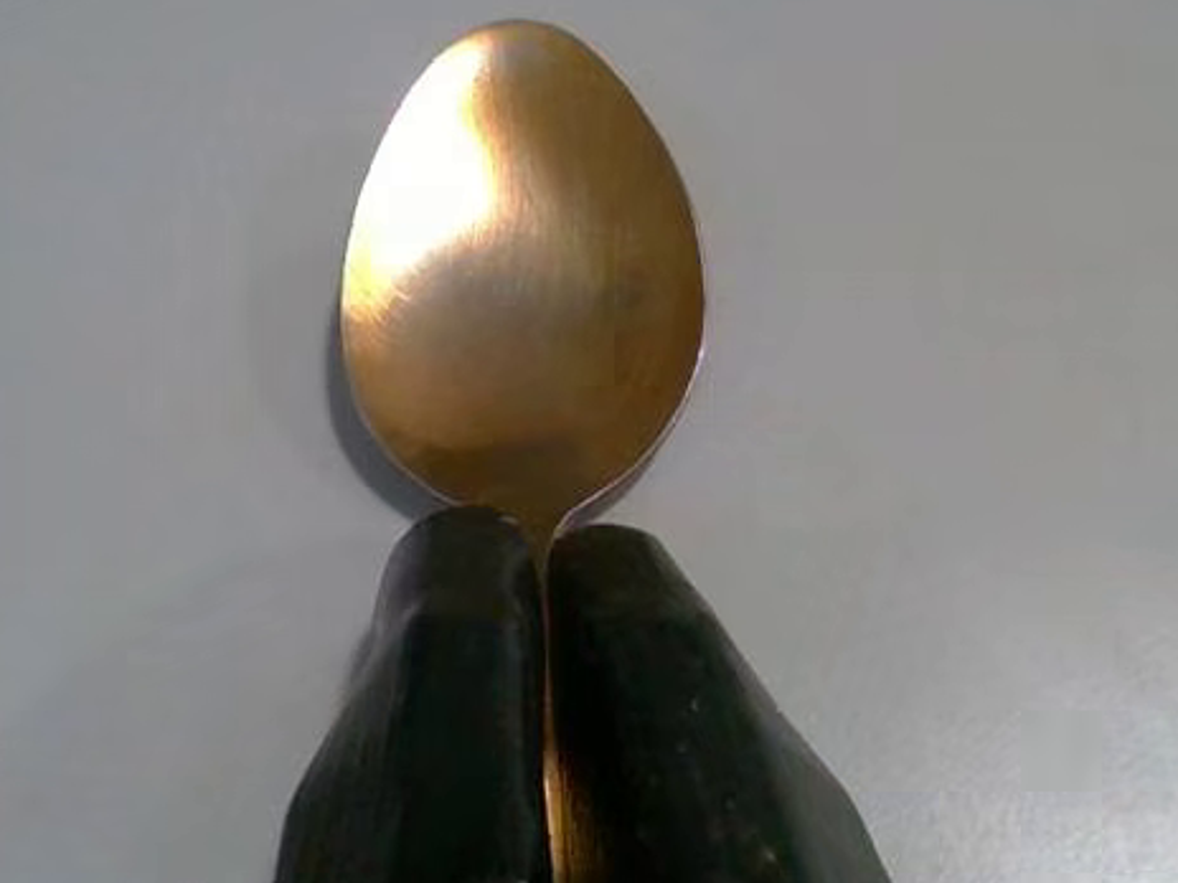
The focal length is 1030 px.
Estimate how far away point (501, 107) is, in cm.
11.4
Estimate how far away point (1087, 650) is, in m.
0.102
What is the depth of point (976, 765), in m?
0.099
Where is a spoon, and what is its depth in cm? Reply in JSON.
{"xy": [521, 298], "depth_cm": 11.3}
